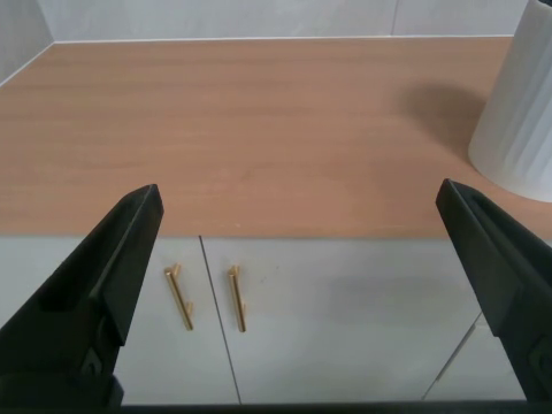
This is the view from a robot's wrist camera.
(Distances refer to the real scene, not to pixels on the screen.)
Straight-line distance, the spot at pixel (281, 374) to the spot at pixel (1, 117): 71.6 cm.
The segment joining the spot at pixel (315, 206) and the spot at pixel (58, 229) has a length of 30.5 cm.
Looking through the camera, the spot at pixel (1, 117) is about 62.5 cm away.
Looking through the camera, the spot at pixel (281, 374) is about 79.9 cm away.
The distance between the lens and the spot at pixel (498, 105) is 44.6 cm.
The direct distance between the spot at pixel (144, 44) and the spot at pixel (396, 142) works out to 64.0 cm.
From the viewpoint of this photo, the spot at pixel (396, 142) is 55.7 cm away.
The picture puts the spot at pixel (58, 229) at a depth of 43.7 cm.
